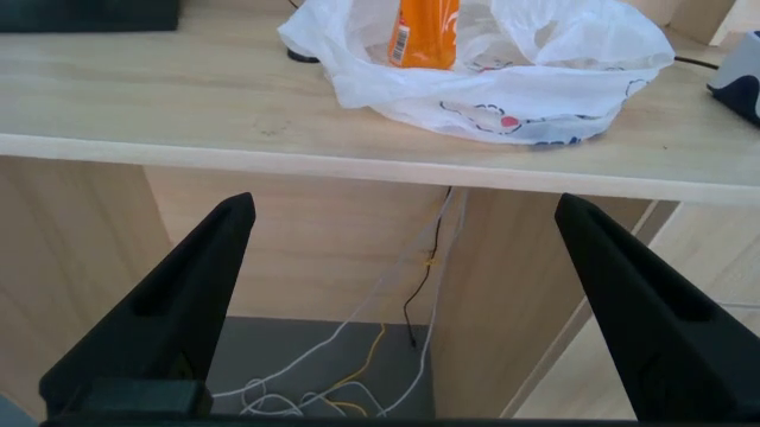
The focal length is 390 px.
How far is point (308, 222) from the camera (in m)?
0.94
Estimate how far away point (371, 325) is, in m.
1.19
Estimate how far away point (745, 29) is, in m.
0.66
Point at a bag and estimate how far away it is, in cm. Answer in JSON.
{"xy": [558, 57], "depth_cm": 38.0}
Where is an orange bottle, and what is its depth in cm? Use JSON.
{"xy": [423, 40], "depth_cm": 35.1}
